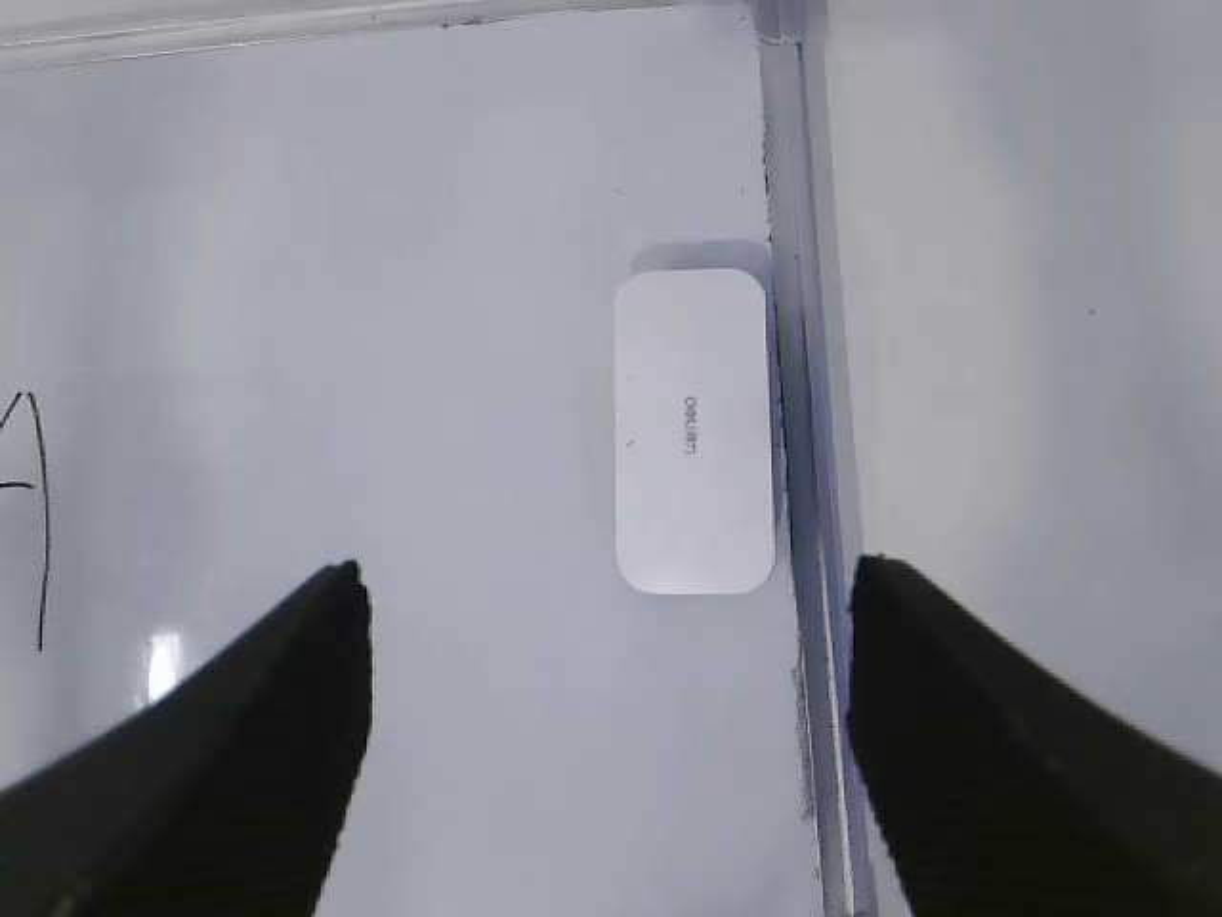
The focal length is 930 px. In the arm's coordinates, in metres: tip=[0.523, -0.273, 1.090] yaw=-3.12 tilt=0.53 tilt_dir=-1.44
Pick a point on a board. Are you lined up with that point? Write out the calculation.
Board: pixel (382, 287)
Spot straight below the gripper: (637, 547)
Offset right in the image ≈ -0.116 m
Offset up in the image ≈ 0.119 m
Image right, in the arm's axes = (cos(yaw), sin(yaw)) = (cos(-3.12), sin(-3.12)) = (-1.000, -0.022)
Image up, in the arm's axes = (-sin(yaw), cos(yaw)) = (0.022, -1.000)
Move = offset right × image right + offset up × image up = -0.116 × (-1.000, -0.022) + 0.119 × (0.022, -1.000) = (0.119, -0.116) m
Goal = tip + move = (0.523, -0.273) + (0.119, -0.116) = (0.642, -0.389) m
Distance to move = √(0.119² + (-0.116)²) = 0.166 m
Lined up (within 0.02 m)? 0.166 ≥ 0.02, so no
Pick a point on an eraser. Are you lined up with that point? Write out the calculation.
Eraser: pixel (695, 430)
Spot straight below the gripper: (637, 547)
Offset right in the image ≈ 0.024 m
Offset up in the image ≈ 0.047 m
Image right, in the arm's axes = (cos(yaw), sin(yaw)) = (cos(-3.12), sin(-3.12)) = (-1.000, -0.022)
Image up, in the arm's axes = (-sin(yaw), cos(yaw)) = (0.022, -1.000)
Move = offset right × image right + offset up × image up = 0.024 × (-1.000, -0.022) + 0.047 × (0.022, -1.000) = (-0.023, -0.048) m
Goal = tip + move = (0.523, -0.273) + (-0.023, -0.048) = (0.500, -0.321) m
Distance to move = √((-0.023)² + (-0.048)²) = 0.053 m
Lined up (within 0.02 m)? 0.053 ≥ 0.02, so no
